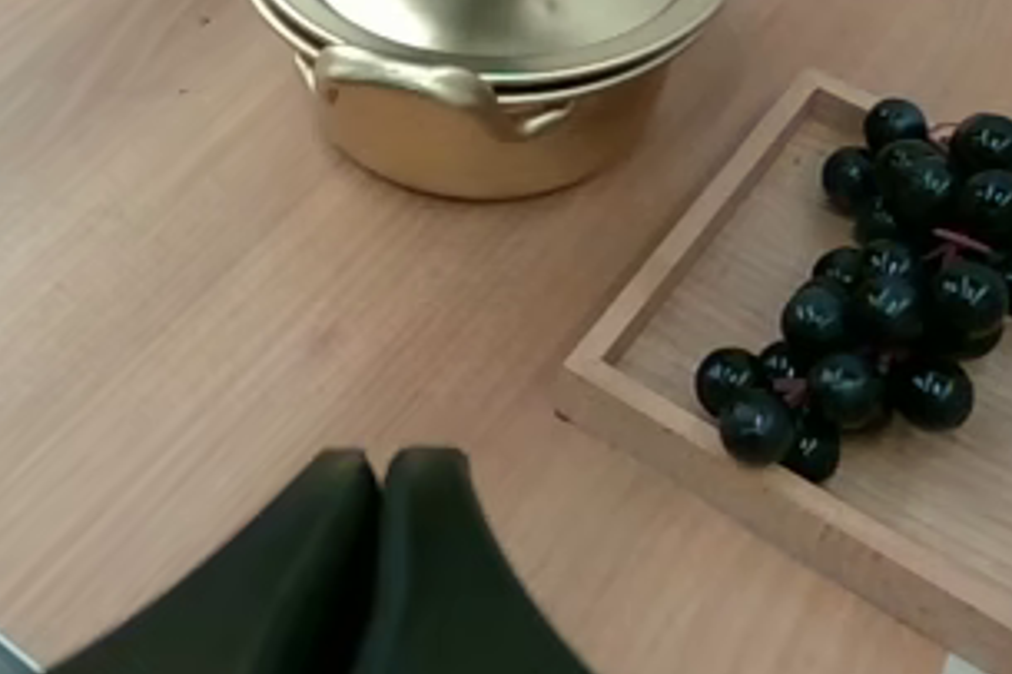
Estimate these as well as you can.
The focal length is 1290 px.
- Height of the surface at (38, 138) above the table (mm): 0
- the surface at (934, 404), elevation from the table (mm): 38
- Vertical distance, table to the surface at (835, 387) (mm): 45
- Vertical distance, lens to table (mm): 332
